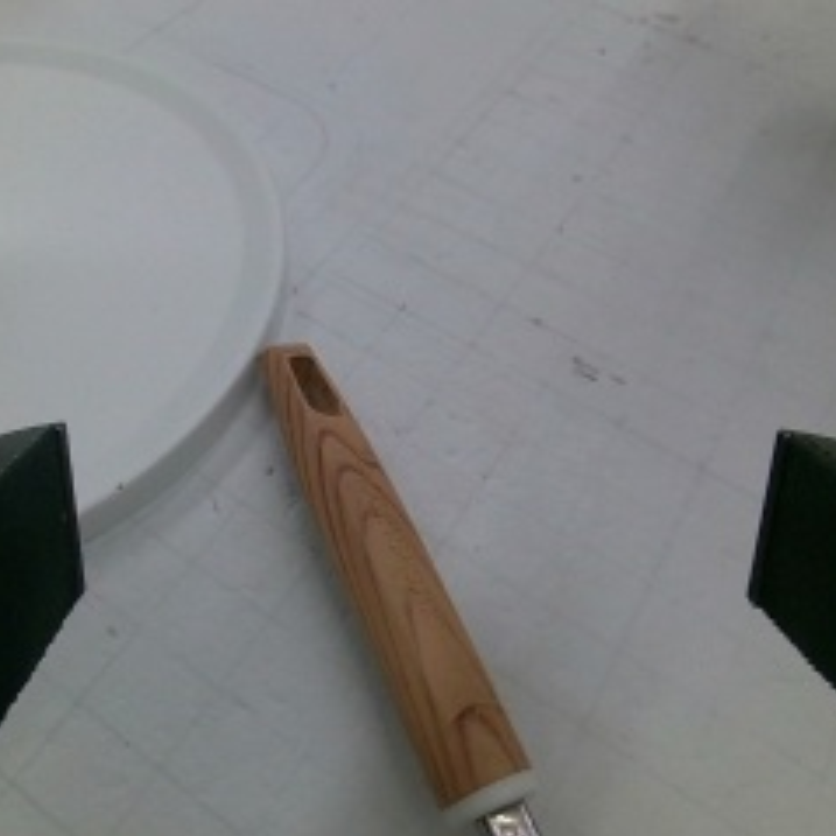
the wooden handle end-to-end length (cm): 11
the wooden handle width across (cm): 2
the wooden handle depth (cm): 15
